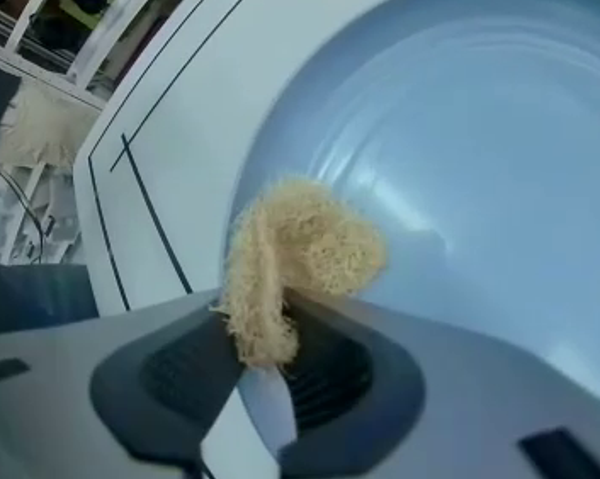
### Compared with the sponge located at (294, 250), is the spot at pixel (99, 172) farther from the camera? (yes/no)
yes

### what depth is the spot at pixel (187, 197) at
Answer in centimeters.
18.3 centimeters or so.

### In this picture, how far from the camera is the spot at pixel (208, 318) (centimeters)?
Around 8.3 centimeters.

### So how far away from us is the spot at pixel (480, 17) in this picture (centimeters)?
It's about 8.8 centimeters away.

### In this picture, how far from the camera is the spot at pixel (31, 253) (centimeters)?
Around 142.5 centimeters.

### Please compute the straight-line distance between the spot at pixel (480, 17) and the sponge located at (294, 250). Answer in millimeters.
The distance is about 150 millimeters.

